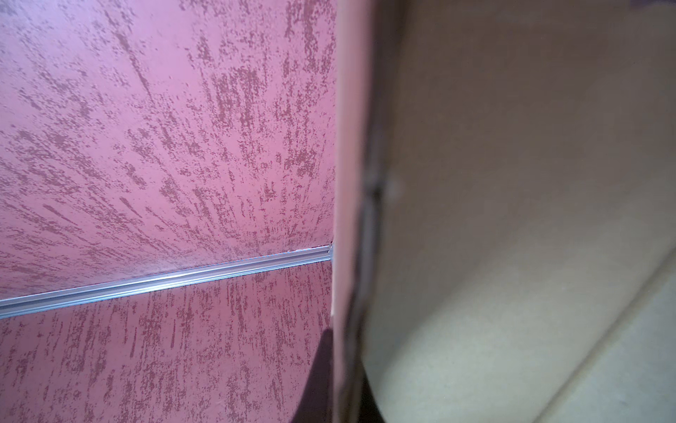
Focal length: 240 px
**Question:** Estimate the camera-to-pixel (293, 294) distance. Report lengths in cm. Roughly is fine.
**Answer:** 72 centimetres

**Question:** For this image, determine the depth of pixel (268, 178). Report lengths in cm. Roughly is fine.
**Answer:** 40 centimetres

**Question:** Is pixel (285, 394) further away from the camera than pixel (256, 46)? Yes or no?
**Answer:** yes

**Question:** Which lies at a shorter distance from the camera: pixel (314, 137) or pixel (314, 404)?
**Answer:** pixel (314, 404)

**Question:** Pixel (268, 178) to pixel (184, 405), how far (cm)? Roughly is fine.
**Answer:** 57 centimetres

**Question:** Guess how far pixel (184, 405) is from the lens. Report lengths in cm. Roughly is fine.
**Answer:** 56 centimetres

